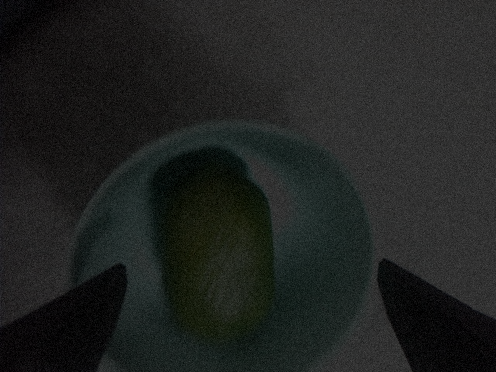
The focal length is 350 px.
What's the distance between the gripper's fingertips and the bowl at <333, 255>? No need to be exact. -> 6 centimeters
